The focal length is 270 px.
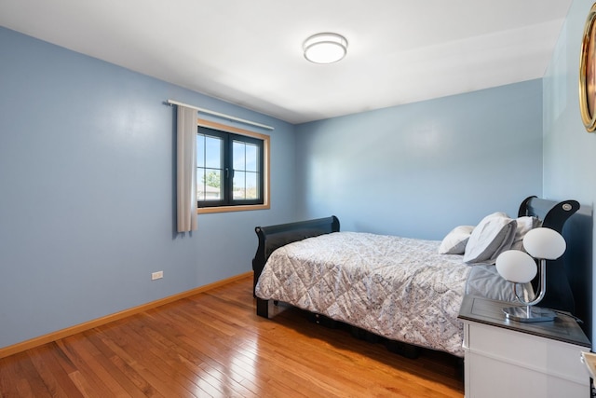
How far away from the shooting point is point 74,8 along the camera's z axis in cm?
178

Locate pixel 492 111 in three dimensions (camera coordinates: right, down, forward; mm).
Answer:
(2231, -1006, 3053)

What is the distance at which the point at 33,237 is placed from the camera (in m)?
2.12

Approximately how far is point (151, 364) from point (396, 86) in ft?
11.3

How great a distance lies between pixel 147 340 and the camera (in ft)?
7.22

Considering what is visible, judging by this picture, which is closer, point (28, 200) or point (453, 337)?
point (453, 337)

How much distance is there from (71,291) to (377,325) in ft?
8.49

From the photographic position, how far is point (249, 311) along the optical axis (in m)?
2.73

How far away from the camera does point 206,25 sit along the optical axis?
6.38ft

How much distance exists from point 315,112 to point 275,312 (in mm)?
2872

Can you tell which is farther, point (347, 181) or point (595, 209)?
point (347, 181)

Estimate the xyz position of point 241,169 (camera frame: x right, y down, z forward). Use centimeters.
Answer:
(-84, -44, 397)

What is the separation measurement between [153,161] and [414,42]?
8.99 ft

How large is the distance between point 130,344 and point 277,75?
279cm

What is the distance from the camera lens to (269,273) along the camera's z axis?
253 cm

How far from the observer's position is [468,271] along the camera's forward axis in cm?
184

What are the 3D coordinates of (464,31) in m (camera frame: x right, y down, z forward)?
(1.25, -1.26, 2.00)

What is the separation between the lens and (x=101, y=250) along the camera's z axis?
8.17 ft

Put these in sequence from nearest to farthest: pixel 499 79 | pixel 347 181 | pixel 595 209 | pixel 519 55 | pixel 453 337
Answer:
pixel 595 209, pixel 453 337, pixel 519 55, pixel 499 79, pixel 347 181

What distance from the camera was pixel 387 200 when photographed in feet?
12.5

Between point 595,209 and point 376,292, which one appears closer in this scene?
point 595,209

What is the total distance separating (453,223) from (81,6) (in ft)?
13.2

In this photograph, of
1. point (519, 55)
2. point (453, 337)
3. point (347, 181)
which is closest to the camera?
point (453, 337)
